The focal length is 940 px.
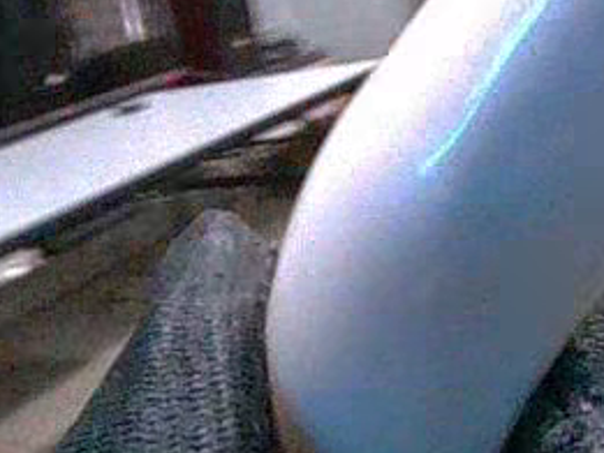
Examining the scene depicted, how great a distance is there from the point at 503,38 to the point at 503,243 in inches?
0.54

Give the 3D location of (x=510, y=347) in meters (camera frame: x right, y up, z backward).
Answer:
(0.014, -0.008, -0.066)

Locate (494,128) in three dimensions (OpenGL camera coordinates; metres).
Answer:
(0.013, 0.006, -0.062)

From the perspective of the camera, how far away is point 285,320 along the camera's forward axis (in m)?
0.071

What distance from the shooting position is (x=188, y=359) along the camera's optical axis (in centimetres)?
6.8

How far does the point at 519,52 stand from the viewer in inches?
2.44

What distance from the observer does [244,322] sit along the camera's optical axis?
7.4cm

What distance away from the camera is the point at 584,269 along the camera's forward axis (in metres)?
0.064

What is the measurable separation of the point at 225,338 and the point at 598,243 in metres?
0.028

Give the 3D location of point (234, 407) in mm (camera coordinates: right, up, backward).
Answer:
(-5, -12, -65)

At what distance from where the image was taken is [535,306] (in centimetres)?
6.5

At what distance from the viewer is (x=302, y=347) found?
0.227 ft

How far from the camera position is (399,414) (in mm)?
68

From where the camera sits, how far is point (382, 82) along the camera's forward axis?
70mm
